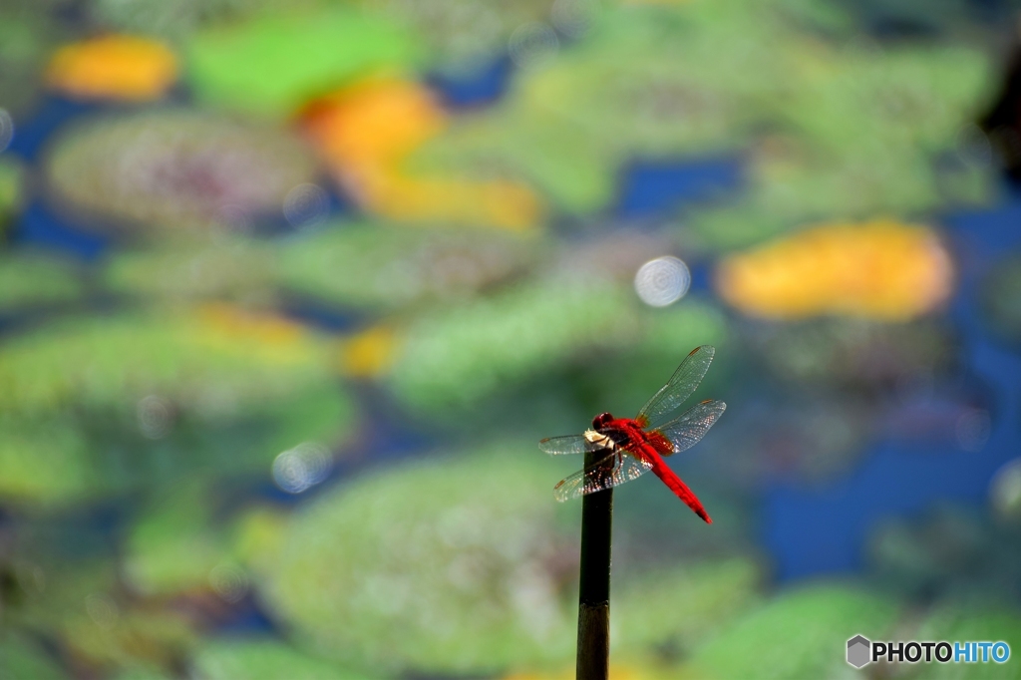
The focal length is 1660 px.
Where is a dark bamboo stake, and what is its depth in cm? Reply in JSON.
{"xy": [595, 581], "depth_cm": 43.9}
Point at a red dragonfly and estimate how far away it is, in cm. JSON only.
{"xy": [643, 437], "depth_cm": 45.4}
